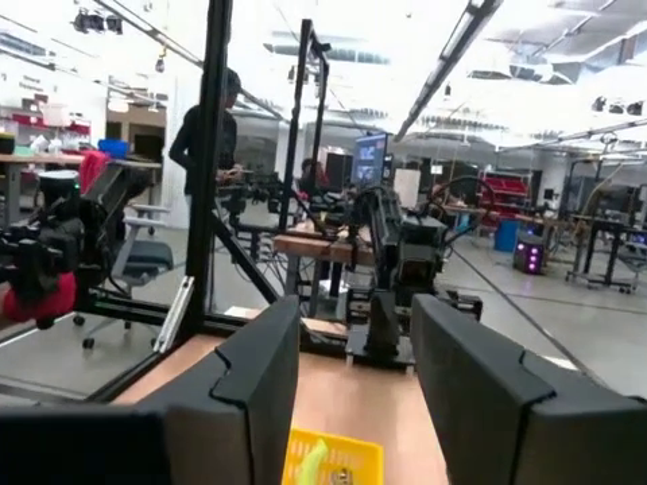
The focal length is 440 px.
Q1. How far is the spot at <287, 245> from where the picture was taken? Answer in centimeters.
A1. I'd say 205.5 centimeters.

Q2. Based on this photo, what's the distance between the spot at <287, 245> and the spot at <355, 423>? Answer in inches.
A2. The distance is about 59.0 inches.

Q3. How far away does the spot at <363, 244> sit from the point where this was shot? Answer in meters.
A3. 2.100 meters from the camera.

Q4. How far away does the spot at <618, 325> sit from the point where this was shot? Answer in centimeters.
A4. The depth is 424.2 centimeters.

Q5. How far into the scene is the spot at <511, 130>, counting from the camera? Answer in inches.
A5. I'd say 213.9 inches.

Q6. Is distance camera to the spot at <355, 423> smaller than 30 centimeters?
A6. No

